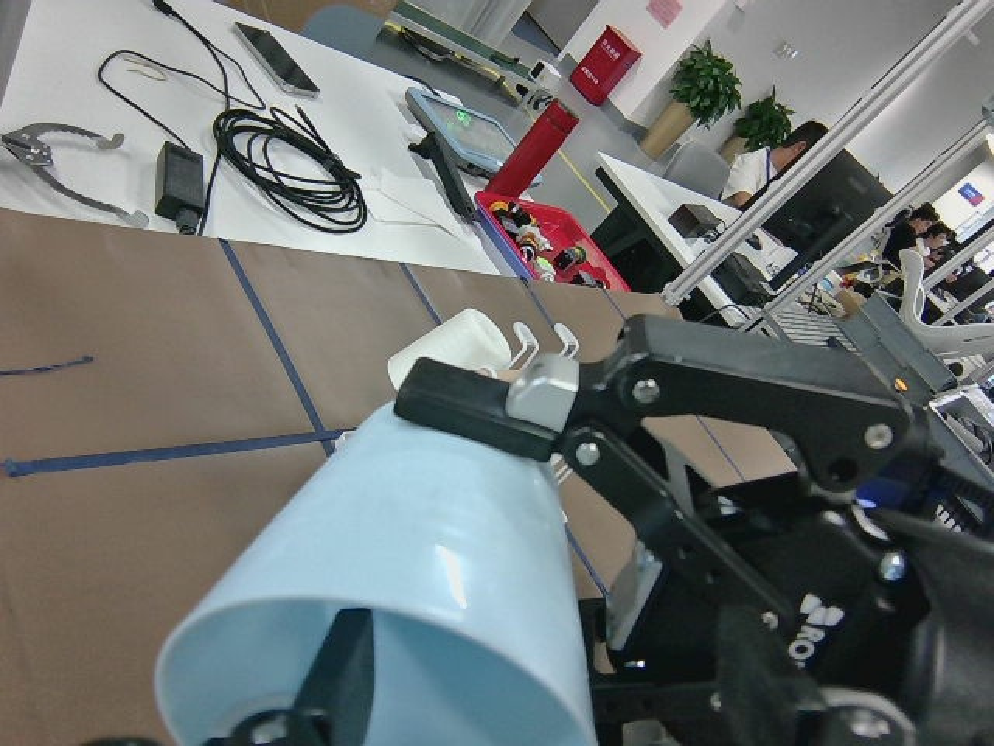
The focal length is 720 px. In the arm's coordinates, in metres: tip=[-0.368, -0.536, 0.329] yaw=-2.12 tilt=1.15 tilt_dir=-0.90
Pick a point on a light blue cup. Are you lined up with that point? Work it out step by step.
Light blue cup: pixel (429, 529)
Going straight down, the gripper lands at: (556, 634)
Offset right in the picture ≈ -0.035 m
Offset up in the picture ≈ 0.010 m
Picture right, in the arm's axes = (cos(yaw), sin(yaw)) = (cos(-2.12), sin(-2.12)) = (-0.522, -0.853)
Picture up, in the arm's axes = (-sin(yaw), cos(yaw)) = (0.853, -0.522)
Move = offset right * picture right + offset up * picture up = -0.035 * (-0.522, -0.853) + 0.010 * (0.853, -0.522) = (0.027, 0.025) m
Target = tip + move = (-0.368, -0.536) + (0.027, 0.025) = (-0.341, -0.511) m
Distance to move = sqrt(0.027^2 + 0.025^2) = 0.037 m
Lined up (within 0.02 m)? 0.037 >= 0.02, so no
